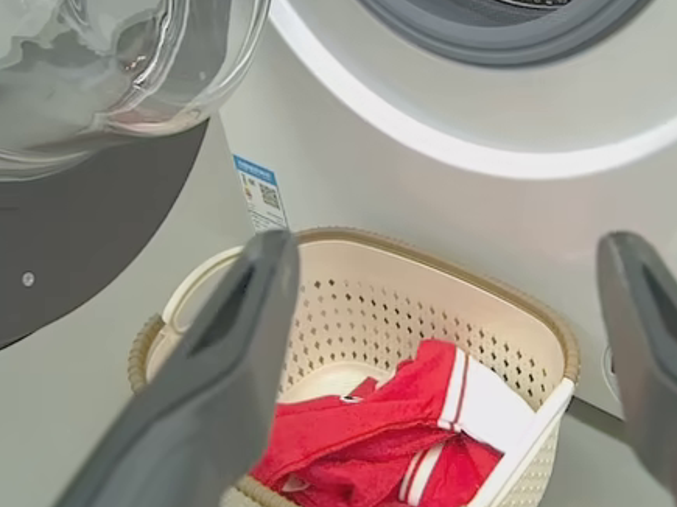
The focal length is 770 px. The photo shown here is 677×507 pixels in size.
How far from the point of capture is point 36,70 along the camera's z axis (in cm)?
34.1

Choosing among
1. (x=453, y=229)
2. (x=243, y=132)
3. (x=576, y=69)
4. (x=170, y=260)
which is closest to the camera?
(x=576, y=69)

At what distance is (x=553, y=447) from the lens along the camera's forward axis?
506mm

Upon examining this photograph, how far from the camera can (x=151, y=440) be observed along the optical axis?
0.263 feet

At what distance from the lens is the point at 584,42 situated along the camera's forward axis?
1.499 feet

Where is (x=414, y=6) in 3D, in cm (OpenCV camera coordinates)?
(5.3, -17.5, 53.7)

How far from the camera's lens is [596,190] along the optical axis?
0.482 meters

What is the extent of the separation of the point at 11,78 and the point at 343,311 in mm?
380

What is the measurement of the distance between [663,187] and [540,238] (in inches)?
4.29

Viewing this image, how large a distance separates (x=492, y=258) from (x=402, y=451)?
6.45 inches

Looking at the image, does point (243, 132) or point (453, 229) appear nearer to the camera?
point (453, 229)

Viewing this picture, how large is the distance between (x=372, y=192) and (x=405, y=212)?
0.116 ft

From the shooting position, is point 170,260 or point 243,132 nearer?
point 243,132

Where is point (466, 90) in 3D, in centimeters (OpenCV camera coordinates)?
(9.0, -11.6, 53.9)

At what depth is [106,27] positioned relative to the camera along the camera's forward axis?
1.179ft

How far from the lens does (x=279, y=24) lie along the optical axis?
61.3cm

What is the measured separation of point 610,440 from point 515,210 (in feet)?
0.703

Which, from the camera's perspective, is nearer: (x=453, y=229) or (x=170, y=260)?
(x=453, y=229)

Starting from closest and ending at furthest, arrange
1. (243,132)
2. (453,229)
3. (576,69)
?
1. (576,69)
2. (453,229)
3. (243,132)

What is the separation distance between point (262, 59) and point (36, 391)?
0.377 m

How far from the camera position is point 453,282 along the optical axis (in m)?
0.582

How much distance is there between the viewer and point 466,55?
519mm

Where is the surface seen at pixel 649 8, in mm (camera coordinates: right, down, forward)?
(176, -140, 417)
